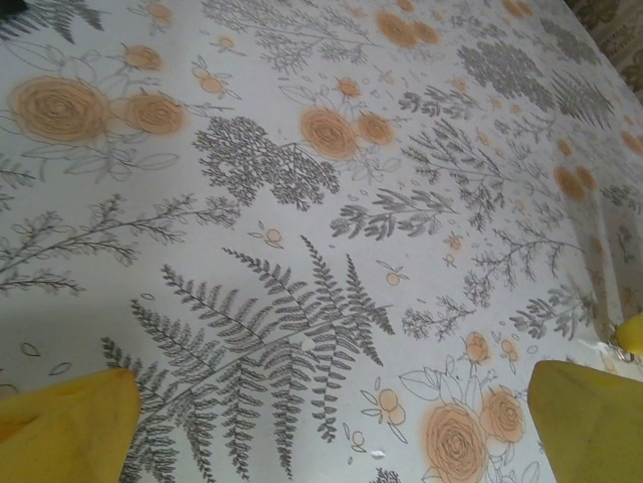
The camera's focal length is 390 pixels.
Prompt: Of the point at (145,457) and the point at (318,439), which one is farther from the camera?
Response: That's the point at (318,439).

Prompt: Estimate depth: the point at (329,226). A rough figure will do.
Response: Around 22 centimetres.

Prompt: distance camera the point at (468,266)
A rough figure will do.
Response: Somewhere near 26 centimetres.

Prompt: Is the camera closer to the point at (312,88) than to the point at (414,345)? Reply YES or NO.
Response: NO

Prompt: What's the range from the camera to the point at (433,451)? A rough figure will do.
Response: The point at (433,451) sits about 19 centimetres away.

Prompt: What's the straight distance from the point at (145,457) over to the point at (329,226)? A rough figure will do.
Response: About 14 centimetres, straight-line.

